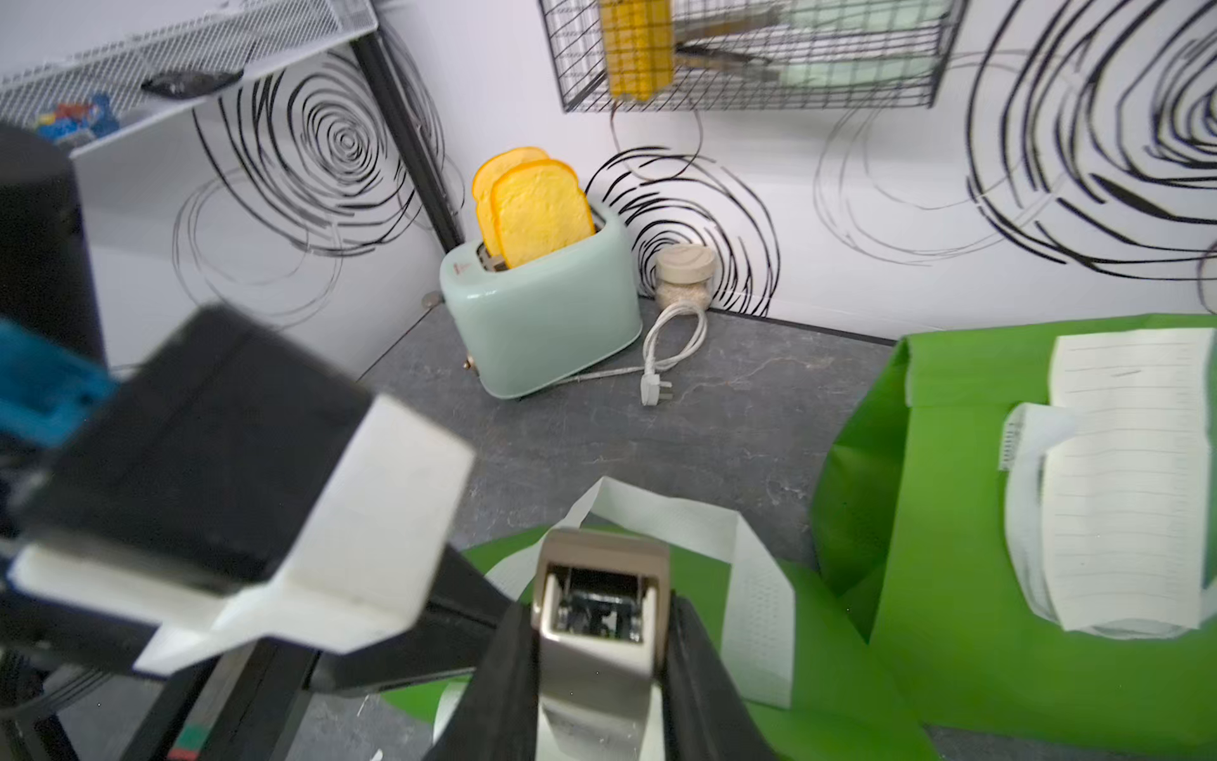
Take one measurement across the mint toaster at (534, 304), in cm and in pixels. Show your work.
Actual size: about 21.6 cm
Edges: (458, 331), (633, 270)
Apparent size = sqrt((633 - 458)^2 + (331 - 270)^2) = 185 px
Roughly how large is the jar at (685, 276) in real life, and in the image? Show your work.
Actual size: about 7.4 cm
Edges: (656, 276), (713, 276)
Apparent size = 713 - 656 = 57 px
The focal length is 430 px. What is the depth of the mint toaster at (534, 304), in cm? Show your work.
Depth = focal length * actual size / apparent size = 430 * 21.6 / 185 = 50.2 cm
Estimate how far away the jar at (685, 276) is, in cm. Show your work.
Depth = focal length * actual size / apparent size = 430 * 7.4 / 57 = 55.8 cm
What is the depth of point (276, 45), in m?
0.494
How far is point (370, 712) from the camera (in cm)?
35.8
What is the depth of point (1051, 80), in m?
0.349
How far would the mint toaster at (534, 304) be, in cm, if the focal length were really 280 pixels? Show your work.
Depth = focal length * actual size / apparent size = 280 * 21.6 / 185 = 32.7 cm
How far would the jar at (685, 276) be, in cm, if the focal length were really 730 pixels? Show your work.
Depth = focal length * actual size / apparent size = 730 * 7.4 / 57 = 94.8 cm
